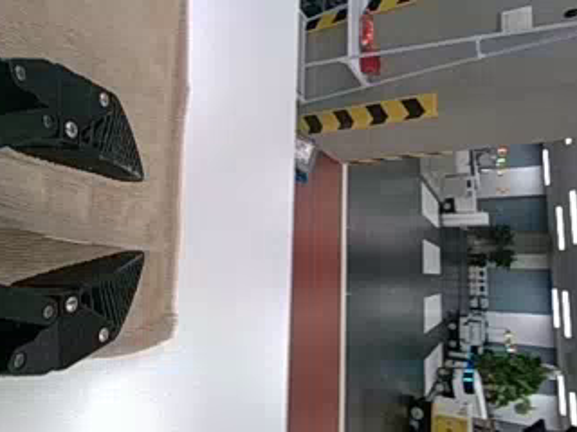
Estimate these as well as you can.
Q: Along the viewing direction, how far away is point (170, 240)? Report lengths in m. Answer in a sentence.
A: The distance between the lens and point (170, 240) is 0.311 m.
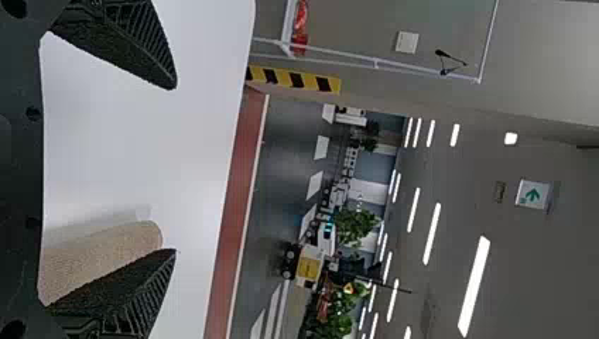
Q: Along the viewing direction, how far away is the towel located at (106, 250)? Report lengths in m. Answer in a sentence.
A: The distance between the lens and the towel located at (106, 250) is 0.300 m.
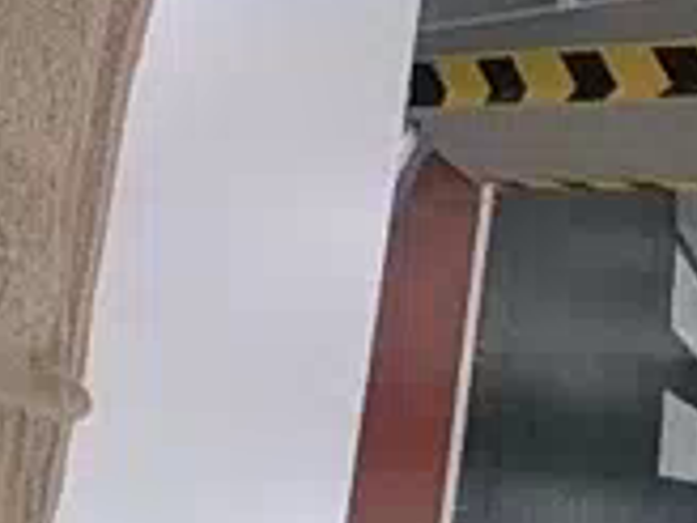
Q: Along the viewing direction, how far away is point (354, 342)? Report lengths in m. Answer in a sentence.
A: The distance between the lens and point (354, 342) is 0.451 m.
